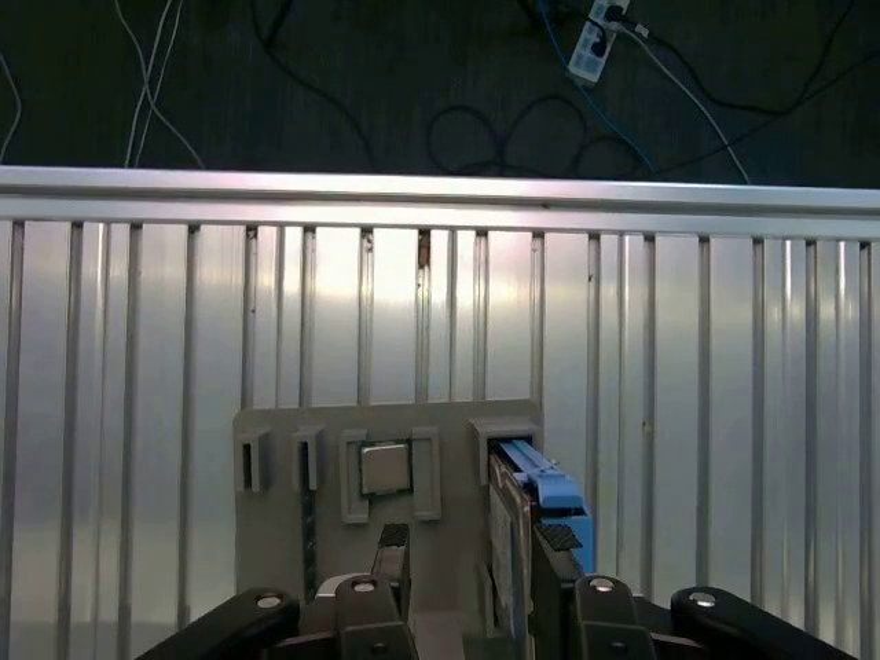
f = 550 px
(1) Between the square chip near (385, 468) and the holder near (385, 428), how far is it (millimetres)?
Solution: 26 mm.
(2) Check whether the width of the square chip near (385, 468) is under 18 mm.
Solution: No.
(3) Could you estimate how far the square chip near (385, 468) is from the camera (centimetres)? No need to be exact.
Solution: 36 cm.
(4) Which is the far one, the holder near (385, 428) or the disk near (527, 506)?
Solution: The holder.
